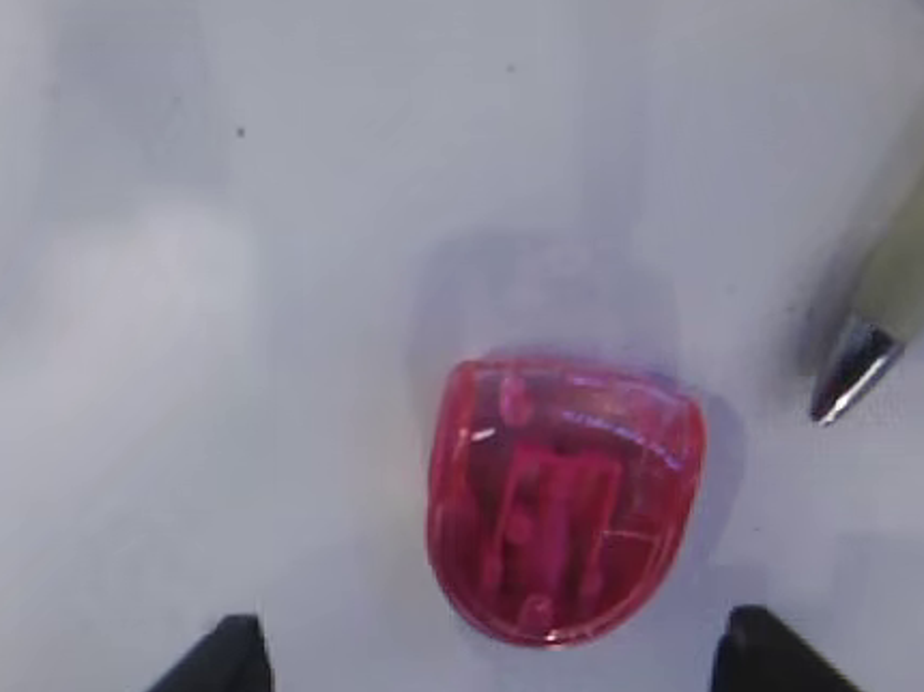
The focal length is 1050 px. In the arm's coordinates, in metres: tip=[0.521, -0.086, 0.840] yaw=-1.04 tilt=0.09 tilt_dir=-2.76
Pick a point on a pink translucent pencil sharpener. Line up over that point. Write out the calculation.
Pink translucent pencil sharpener: pixel (564, 499)
Going straight down, the gripper lands at: (485, 508)
Error right in the picture ~ 0.011 m
Error up in the picture ~ 0.001 m
Picture right, in the arm's axes = (cos(yaw), sin(yaw)) = (cos(-1.04), sin(-1.04)) = (0.506, -0.862)
Picture up, in the arm's axes = (-sin(yaw), cos(yaw)) = (0.862, 0.506)
Move = error right * picture right + error up * picture up = 0.011 * (0.506, -0.862) + 0.001 * (0.862, 0.506) = (0.006, -0.009) m
Target = tip + move = (0.521, -0.086) + (0.006, -0.009) = (0.527, -0.095) m
Length of the move = sqrt(0.006**2 + (-0.009)**2) = 0.011 m
Already lined up (within 0.02 m)? 0.011 < 0.02, so yes
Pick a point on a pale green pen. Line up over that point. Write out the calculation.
Pale green pen: pixel (922, 248)
Going straight down, the gripper lands at: (485, 508)
Error right in the picture ~ 0.058 m
Error up in the picture ~ 0.032 m
Picture right, in the arm's axes = (cos(yaw), sin(yaw)) = (cos(-1.04), sin(-1.04)) = (0.506, -0.862)
Picture up, in the arm's axes = (-sin(yaw), cos(yaw)) = (0.862, 0.506)
Move = error right * picture right + error up * picture up = 0.058 * (0.506, -0.862) + 0.032 * (0.862, 0.506) = (0.057, -0.034) m
Target = tip + move = (0.521, -0.086) + (0.057, -0.034) = (0.578, -0.120) m
Length of the move = sqrt(0.057**2 + (-0.034)**2) = 0.066 m
Already lined up (within 0.02 m)? 0.066 >= 0.02, so no
